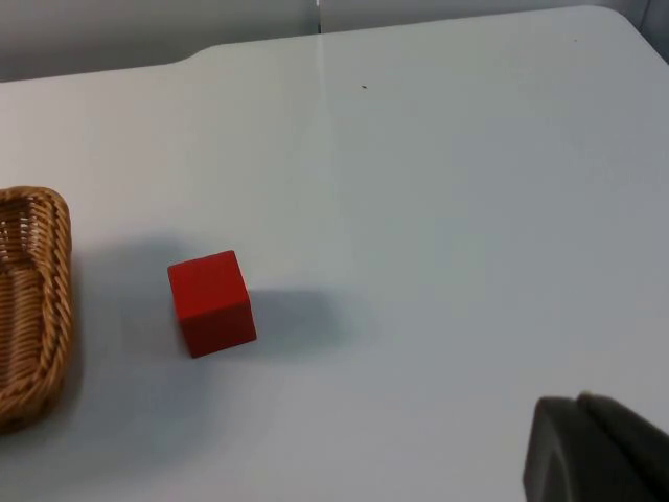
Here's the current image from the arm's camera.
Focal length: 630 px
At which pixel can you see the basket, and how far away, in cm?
(31, 303), 48 centimetres

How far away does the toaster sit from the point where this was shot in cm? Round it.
I can't find the toaster in this picture.

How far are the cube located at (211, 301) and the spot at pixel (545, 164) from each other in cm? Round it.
34 centimetres

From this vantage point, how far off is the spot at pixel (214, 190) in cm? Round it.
58 centimetres

